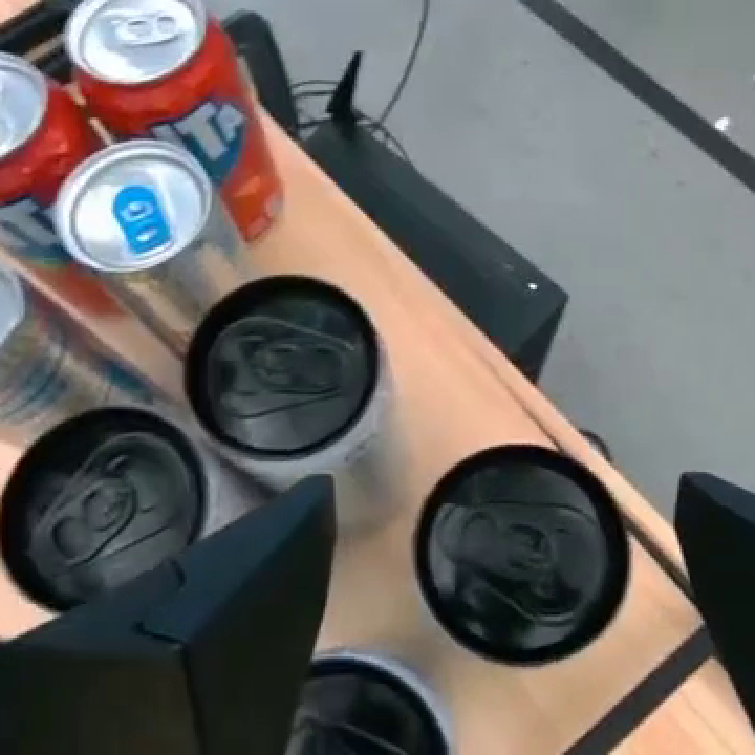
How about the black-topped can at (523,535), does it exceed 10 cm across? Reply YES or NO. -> NO
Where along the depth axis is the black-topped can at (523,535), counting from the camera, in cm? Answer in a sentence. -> The depth of the black-topped can at (523,535) is 17.5 cm.
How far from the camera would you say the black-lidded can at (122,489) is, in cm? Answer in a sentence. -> The black-lidded can at (122,489) lies at roughly 17.8 cm from the camera.
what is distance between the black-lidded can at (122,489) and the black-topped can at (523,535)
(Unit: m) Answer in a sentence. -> The distance from the black-lidded can at (122,489) to the black-topped can at (523,535) is 0.105 m.
